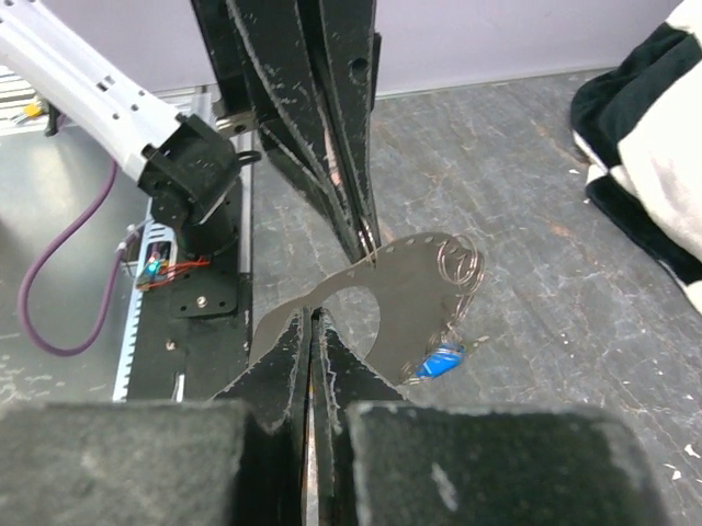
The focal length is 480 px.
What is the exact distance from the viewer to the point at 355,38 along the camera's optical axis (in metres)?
0.168

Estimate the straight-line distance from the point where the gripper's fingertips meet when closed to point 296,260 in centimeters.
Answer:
36.6

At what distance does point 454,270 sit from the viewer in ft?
0.716

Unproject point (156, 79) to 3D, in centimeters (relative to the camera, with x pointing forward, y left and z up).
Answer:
(70.4, 29.8, 28.1)

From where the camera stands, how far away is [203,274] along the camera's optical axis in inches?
19.40

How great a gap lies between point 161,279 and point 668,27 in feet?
2.036

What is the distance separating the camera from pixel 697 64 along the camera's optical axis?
458mm

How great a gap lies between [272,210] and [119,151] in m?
0.195

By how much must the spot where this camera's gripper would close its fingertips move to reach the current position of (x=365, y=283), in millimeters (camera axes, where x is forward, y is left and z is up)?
(57, -19, 9)

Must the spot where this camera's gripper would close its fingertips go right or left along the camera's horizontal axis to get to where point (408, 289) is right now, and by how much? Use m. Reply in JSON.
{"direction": "right", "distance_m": 0.038}

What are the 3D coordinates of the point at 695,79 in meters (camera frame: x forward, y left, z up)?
(0.453, -0.313, 0.168)

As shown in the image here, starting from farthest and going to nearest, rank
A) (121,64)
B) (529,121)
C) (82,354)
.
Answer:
1. (121,64)
2. (529,121)
3. (82,354)

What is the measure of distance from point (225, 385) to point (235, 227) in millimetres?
180

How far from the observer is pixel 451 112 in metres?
0.646

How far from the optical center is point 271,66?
164 mm

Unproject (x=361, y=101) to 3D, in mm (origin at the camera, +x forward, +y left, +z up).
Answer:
(180, -4, 61)

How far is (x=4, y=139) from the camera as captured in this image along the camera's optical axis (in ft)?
2.146

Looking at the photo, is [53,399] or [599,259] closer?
[53,399]

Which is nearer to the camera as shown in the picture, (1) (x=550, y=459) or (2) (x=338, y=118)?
(1) (x=550, y=459)

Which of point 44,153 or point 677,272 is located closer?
point 677,272

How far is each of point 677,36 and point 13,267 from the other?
0.781 meters

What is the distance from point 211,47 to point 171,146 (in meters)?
0.255

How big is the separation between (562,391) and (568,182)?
25.8 cm

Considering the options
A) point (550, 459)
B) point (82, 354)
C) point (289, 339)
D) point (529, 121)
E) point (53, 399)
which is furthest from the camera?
point (529, 121)

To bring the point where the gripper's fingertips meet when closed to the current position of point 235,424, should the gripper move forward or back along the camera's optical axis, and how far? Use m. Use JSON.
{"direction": "back", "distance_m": 0.116}

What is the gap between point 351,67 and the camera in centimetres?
17.4

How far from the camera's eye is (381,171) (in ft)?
1.922
